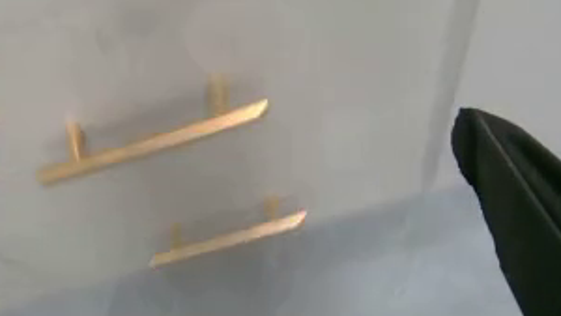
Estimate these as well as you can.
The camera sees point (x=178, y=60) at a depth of 13.0 in.
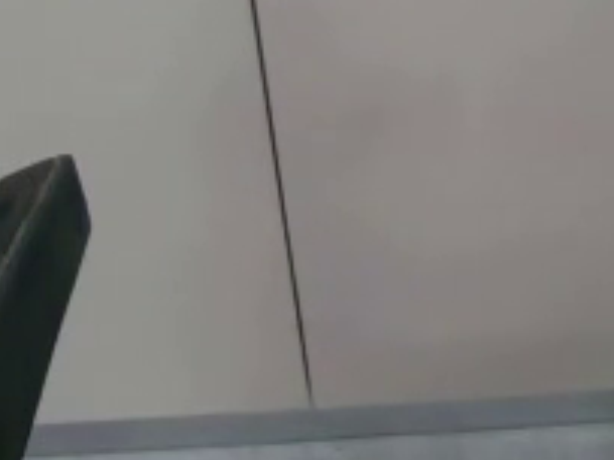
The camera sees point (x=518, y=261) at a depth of 27.2 in.
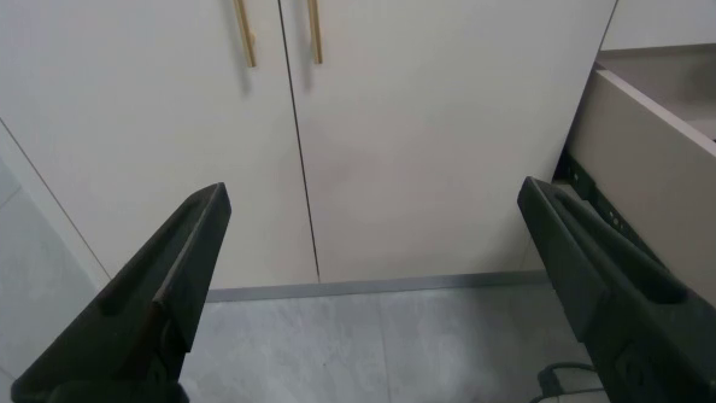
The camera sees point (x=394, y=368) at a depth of 30.3 in.
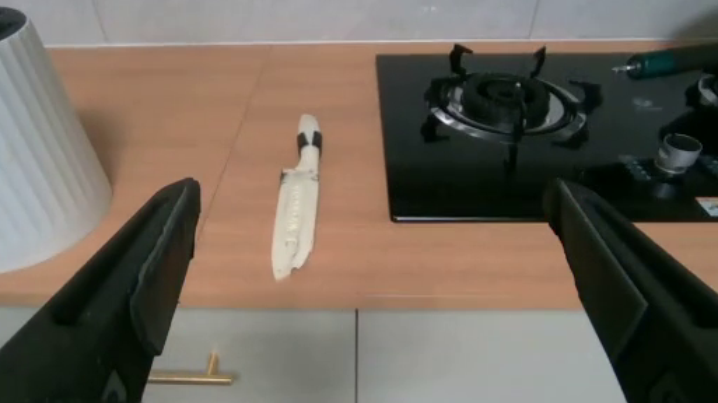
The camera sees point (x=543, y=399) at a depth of 23.4 in.
